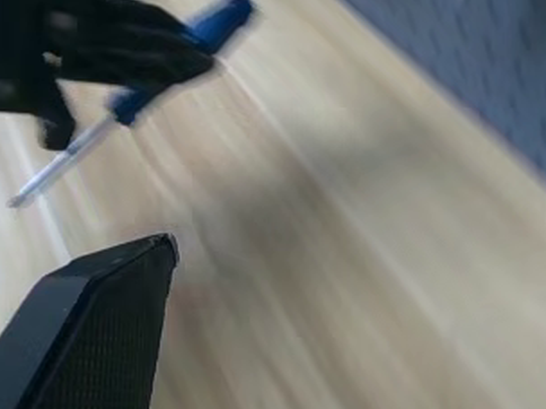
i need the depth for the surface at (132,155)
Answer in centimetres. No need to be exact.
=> 44 centimetres
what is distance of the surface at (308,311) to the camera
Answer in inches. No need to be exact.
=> 13 inches
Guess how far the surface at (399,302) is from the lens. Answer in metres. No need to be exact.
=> 0.34 metres
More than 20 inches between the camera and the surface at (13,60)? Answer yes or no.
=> no
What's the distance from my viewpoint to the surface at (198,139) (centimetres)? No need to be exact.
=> 44 centimetres
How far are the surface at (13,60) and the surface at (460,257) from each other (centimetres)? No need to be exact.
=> 22 centimetres
